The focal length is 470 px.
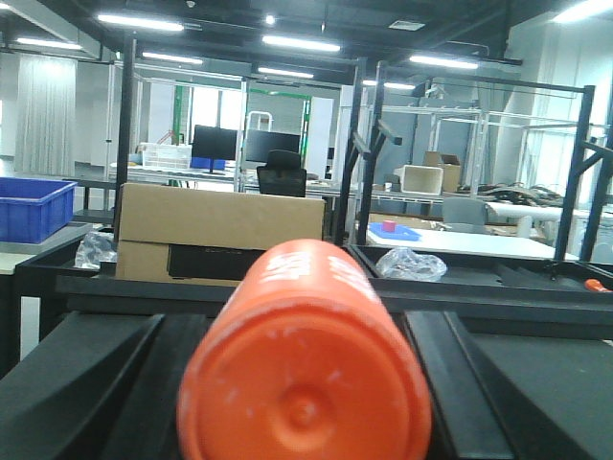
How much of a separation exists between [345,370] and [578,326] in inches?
51.58

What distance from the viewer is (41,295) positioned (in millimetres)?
1289

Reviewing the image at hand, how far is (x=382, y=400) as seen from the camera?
0.079 m

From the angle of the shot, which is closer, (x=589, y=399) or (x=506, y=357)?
(x=589, y=399)

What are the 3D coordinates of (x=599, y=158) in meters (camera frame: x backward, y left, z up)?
(-2.021, -1.280, 0.215)

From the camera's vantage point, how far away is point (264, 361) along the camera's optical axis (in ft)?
0.266

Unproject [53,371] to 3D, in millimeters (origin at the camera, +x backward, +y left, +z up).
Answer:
(-790, 399, -267)

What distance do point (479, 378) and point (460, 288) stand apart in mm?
1378

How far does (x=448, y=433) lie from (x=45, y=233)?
65.97 inches

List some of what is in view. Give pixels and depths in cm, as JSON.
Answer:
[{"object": "black chair", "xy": [282, 178], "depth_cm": 331.5}, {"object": "orange cylinder", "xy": [307, 393], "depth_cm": 8.1}]

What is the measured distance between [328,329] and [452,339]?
29mm

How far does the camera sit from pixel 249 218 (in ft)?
3.457

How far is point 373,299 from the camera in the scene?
0.312 feet

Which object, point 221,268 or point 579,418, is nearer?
point 579,418

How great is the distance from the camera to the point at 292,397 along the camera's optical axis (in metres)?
0.081

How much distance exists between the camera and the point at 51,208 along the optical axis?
1568 mm

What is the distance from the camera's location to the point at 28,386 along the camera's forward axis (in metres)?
0.739

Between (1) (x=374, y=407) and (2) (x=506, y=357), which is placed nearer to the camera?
(1) (x=374, y=407)
